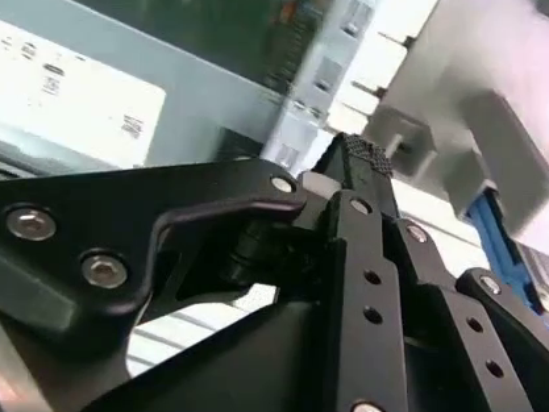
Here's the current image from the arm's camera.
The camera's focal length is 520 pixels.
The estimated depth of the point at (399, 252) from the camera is 0.116 m.
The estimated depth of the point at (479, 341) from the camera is 0.087 m.
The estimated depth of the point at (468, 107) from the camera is 0.352 m.
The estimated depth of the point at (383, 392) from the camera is 0.068 m.
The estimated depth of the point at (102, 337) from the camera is 0.070 m.
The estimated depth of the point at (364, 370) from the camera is 0.070 m.
